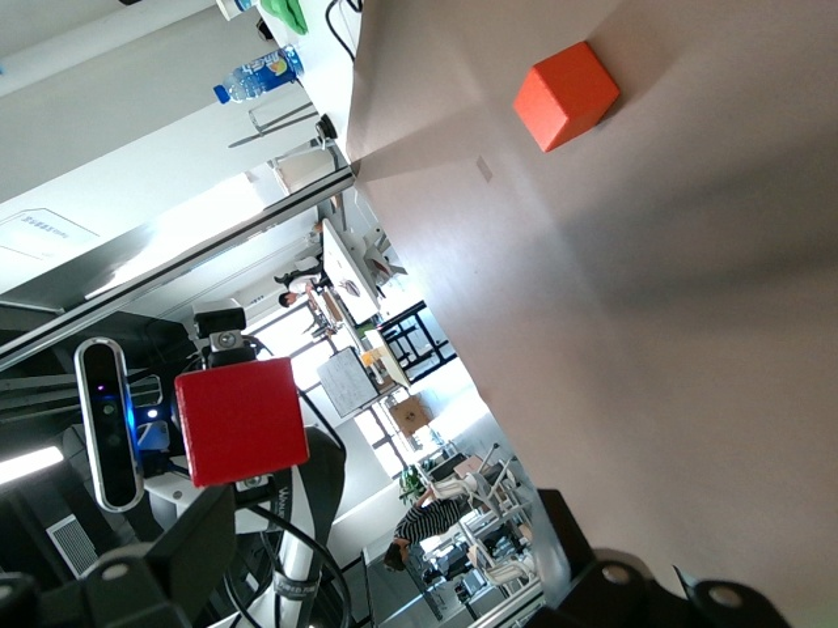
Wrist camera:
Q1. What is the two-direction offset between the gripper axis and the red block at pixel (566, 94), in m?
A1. Shift 0.115 m right and 0.193 m up.

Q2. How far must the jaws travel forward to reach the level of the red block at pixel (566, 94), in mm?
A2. Approx. 217 mm.

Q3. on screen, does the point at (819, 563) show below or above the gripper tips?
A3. The point at (819, 563) appears below the gripper tips in the picture.

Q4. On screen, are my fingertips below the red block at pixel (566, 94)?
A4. Yes.

